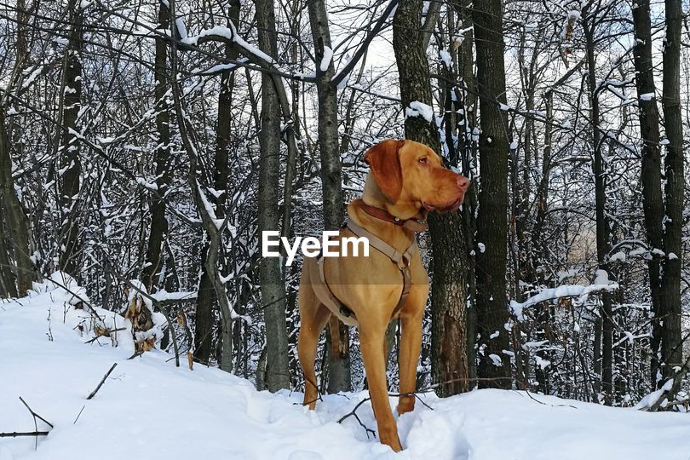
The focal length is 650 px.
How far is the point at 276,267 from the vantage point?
756 cm

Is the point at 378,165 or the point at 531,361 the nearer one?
the point at 378,165

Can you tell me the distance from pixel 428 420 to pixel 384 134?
362 inches

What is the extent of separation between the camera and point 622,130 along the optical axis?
12.3 metres

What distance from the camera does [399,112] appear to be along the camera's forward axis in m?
6.37

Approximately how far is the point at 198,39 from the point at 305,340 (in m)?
2.74

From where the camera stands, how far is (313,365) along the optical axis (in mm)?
3521

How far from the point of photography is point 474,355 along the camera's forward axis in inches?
309

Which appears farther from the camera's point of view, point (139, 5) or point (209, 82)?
point (209, 82)

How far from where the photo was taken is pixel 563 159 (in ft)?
42.7

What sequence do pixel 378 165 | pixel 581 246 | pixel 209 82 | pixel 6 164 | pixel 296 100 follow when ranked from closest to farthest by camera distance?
pixel 378 165
pixel 6 164
pixel 296 100
pixel 209 82
pixel 581 246

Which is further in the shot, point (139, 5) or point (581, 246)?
point (581, 246)

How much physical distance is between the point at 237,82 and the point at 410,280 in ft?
37.0

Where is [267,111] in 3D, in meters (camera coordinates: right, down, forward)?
(-0.88, -1.38, 7.63)

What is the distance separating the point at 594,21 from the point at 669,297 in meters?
4.21

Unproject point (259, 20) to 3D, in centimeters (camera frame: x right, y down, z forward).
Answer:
(-88, -218, 688)

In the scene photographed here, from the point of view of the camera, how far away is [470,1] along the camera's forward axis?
8.23m

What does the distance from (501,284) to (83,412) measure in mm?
5976

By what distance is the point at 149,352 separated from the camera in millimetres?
4206

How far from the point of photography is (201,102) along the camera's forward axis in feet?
38.6

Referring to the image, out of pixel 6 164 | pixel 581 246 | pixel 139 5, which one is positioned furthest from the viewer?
pixel 581 246

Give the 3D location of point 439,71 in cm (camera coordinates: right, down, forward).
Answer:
(114, -189, 772)

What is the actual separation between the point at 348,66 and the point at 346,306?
1.86 meters
